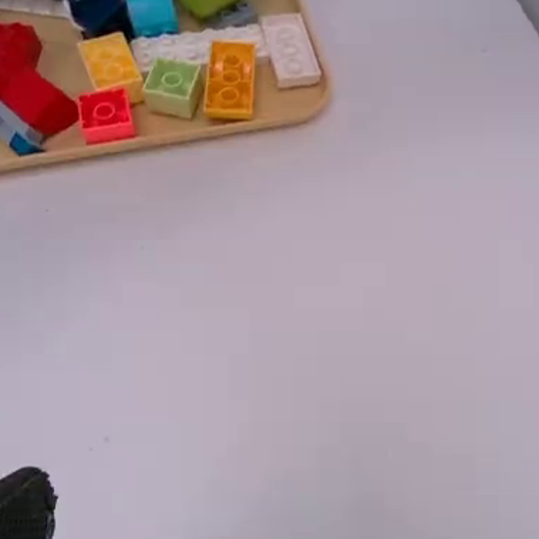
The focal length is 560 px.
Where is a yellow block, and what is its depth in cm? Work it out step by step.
Pixel: (107, 54)
Endpoints: (91, 79), (135, 61)
Size in pixels = √((135 − 91)² + (79 − 61)²) = 48 px
Actual size ≈ 3.2 cm
Depth = focal length × actual size ÷ size in pixels = 560 × 3.2 ÷ 48 = 37.3 cm
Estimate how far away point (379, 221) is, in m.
0.372
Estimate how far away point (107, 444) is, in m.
0.299
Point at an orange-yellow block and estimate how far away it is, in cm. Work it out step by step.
Pixel: (233, 59)
Endpoints: (208, 79), (254, 81)
Size in pixels = √((254 − 208)² + (81 − 79)²) = 46 px
Actual size ≈ 3.1 cm
Depth = focal length × actual size ÷ size in pixels = 560 × 3.1 ÷ 46 = 37.7 cm
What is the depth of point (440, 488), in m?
0.302
